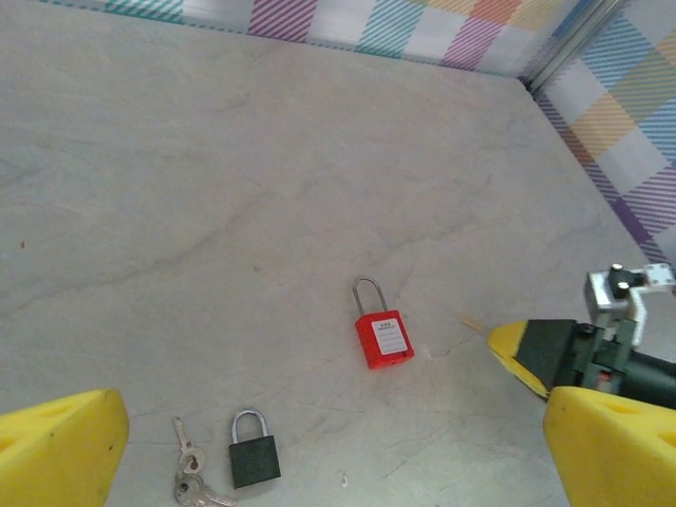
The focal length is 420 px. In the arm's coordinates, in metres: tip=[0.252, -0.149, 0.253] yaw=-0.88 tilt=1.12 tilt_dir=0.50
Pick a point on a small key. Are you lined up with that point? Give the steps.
Small key: pixel (195, 464)
Where the gripper would land if it went straight down: (199, 504)
Error right in the picture ~ -0.006 m
Error up in the picture ~ 0.024 m
Picture right, in the arm's axes = (cos(yaw), sin(yaw)) = (cos(-0.88), sin(-0.88)) = (0.637, -0.771)
Picture up, in the arm's axes = (-sin(yaw), cos(yaw)) = (0.771, 0.637)
Move = error right * picture right + error up * picture up = -0.006 * (0.637, -0.771) + 0.024 * (0.771, 0.637) = (0.015, 0.020) m
Goal = tip + move = (0.252, -0.149) + (0.015, 0.020) = (0.267, -0.129) m
Distance to move = sqrt(0.015**2 + 0.020**2) = 0.025 m
Lined up (within 0.02 m)? 0.025 >= 0.02, so no
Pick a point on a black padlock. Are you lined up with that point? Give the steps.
Black padlock: pixel (255, 462)
Where the gripper would land if it went straight down: (199, 504)
Error right in the picture ~ 0.032 m
Error up in the picture ~ 0.026 m
Picture right, in the arm's axes = (cos(yaw), sin(yaw)) = (cos(-0.88), sin(-0.88)) = (0.637, -0.771)
Picture up, in the arm's axes = (-sin(yaw), cos(yaw)) = (0.771, 0.637)
Move = error right * picture right + error up * picture up = 0.032 * (0.637, -0.771) + 0.026 * (0.771, 0.637) = (0.040, -0.008) m
Goal = tip + move = (0.252, -0.149) + (0.040, -0.008) = (0.292, -0.157) m
Distance to move = sqrt(0.040**2 + (-0.008)**2) = 0.041 m
Lined up (within 0.02 m)? 0.041 >= 0.02, so no
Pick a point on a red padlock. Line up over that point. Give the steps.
Red padlock: pixel (381, 332)
Where the gripper would land if it went straight down: (199, 504)
Error right in the picture ~ 0.130 m
Error up in the picture ~ 0.134 m
Picture right, in the arm's axes = (cos(yaw), sin(yaw)) = (cos(-0.88), sin(-0.88)) = (0.637, -0.771)
Picture up, in the arm's axes = (-sin(yaw), cos(yaw)) = (0.771, 0.637)
Move = error right * picture right + error up * picture up = 0.130 * (0.637, -0.771) + 0.134 * (0.771, 0.637) = (0.186, -0.015) m
Goal = tip + move = (0.252, -0.149) + (0.186, -0.015) = (0.438, -0.164) m
Distance to move = sqrt(0.186**2 + (-0.015)**2) = 0.187 m
Lined up to begin with (within 0.02 m)? 0.187 >= 0.02, so no
